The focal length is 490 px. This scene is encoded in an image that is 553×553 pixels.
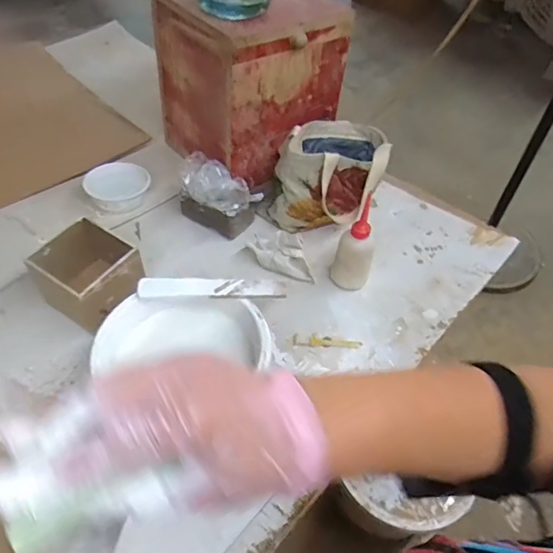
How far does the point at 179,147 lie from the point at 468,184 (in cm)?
120.0

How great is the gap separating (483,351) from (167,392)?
1.416 metres

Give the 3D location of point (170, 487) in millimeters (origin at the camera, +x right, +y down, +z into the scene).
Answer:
(-50, 99, 229)

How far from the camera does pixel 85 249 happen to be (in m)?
0.733

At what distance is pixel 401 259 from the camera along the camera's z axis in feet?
2.829

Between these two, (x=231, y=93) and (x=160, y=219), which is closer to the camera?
(x=231, y=93)

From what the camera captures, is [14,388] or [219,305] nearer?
[14,388]

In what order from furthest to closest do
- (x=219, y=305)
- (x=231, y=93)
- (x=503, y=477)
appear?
1. (x=231, y=93)
2. (x=219, y=305)
3. (x=503, y=477)

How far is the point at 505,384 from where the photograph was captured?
11.94 inches

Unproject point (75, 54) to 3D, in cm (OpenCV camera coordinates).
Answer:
(-53.2, -58.8, 129.5)

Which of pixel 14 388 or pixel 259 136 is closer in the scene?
pixel 14 388

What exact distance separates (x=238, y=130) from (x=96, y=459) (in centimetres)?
69.5

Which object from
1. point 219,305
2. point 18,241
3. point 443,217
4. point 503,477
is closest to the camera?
point 503,477

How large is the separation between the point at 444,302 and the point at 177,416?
66.1 cm

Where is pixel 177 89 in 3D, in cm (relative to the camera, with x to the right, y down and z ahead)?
(-18.1, -34.1, 89.4)

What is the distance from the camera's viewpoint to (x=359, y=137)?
0.890m

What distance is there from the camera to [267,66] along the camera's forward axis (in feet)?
2.536

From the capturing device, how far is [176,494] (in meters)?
0.229

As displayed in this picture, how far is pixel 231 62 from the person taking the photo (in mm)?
734

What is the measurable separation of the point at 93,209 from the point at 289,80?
414mm

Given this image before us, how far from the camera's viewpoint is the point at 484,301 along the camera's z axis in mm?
1487

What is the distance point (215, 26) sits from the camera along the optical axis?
724 mm

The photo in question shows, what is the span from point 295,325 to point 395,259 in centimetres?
23.7
